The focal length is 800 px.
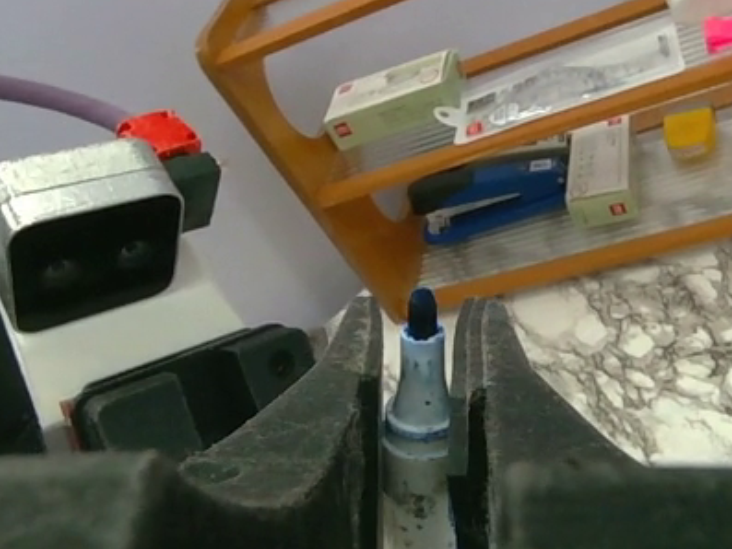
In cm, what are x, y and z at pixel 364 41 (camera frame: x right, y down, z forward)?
(0.0, -22.4, 76.1)

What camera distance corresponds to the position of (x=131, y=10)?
0.653 m

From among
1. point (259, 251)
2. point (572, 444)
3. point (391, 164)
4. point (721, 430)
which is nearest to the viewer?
point (572, 444)

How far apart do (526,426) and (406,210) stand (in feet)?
2.241

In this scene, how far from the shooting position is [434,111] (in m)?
0.619

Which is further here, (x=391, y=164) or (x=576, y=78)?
(x=391, y=164)

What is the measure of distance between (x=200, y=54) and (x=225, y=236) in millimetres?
233

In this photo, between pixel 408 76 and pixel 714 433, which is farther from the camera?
pixel 408 76

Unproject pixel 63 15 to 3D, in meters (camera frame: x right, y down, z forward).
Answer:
(-0.229, -0.199, 0.631)

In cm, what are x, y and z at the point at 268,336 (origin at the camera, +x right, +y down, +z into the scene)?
(-2.5, 1.6, 22.1)

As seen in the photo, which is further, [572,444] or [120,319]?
[120,319]

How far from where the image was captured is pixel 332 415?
0.303ft

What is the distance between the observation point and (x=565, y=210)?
2.328 feet

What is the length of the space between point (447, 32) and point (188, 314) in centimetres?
64.3

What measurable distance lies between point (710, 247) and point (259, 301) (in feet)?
1.384

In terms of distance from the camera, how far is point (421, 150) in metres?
0.623

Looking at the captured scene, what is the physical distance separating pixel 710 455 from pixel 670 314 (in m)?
0.124

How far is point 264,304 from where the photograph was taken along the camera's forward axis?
0.800 m

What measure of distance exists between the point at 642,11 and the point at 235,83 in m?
0.320

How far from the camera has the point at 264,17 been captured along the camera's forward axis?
0.597 m

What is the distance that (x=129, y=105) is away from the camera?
67.7 centimetres

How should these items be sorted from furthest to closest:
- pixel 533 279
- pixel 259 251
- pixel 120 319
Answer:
pixel 259 251, pixel 533 279, pixel 120 319

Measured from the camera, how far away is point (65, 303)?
0.214 m
